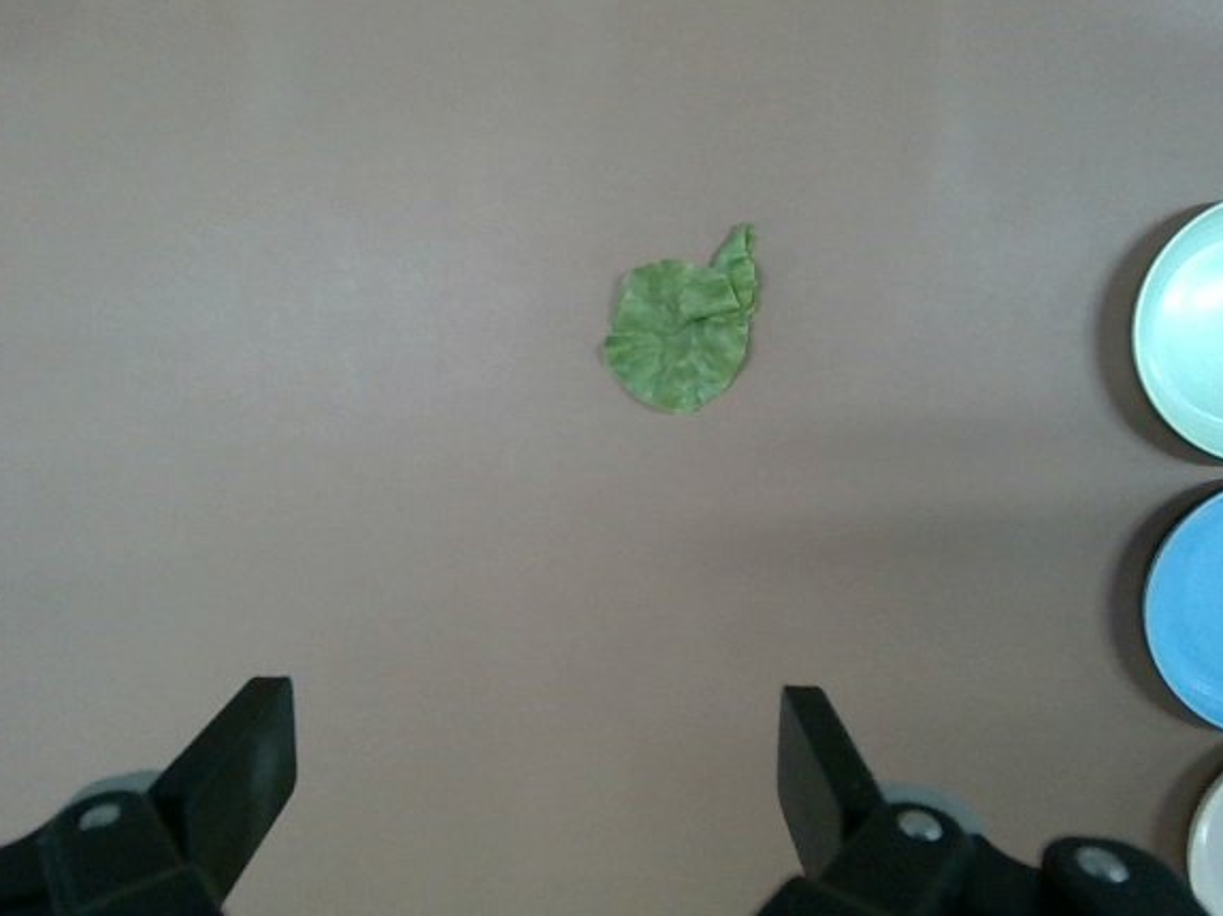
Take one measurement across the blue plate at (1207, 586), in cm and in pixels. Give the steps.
Real span ≈ 16.4 cm
Opposite edges: (1204, 503), (1204, 718)
Apparent span = 718 − 503 = 215 px
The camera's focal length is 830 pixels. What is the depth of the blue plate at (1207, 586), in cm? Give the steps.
Distance from the camera = focal length × real span ÷ apparent span = 830 × 16.4 ÷ 215 = 63.3 cm
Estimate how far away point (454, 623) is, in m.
0.693
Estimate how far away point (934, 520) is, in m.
0.673
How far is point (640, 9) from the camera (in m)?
0.658
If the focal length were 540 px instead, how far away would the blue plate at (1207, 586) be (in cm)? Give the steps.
Distance from the camera = focal length × real span ÷ apparent span = 540 × 16.4 ÷ 215 = 41.2 cm
